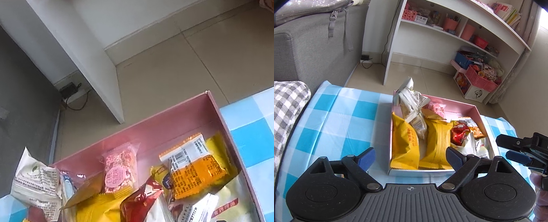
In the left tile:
### Need the closer of the spot at (x=197, y=34) and the box at (x=171, y=116) to the camera.
box at (x=171, y=116)

### What's the distance to the spot at (x=176, y=169) from the camera position? Report lengths in inches.
10.3

### Tell which is farther away: the spot at (x=61, y=127) or the spot at (x=54, y=211).
spot at (x=61, y=127)

### please estimate depth for the spot at (x=13, y=8)
Report lengths in inches.
40.0

### How far into the scene is the spot at (x=13, y=89), counting from the camera? Report lengths in inches.
35.1

### Depth estimate for the spot at (x=69, y=149), please. Report lengths in inches.
38.4

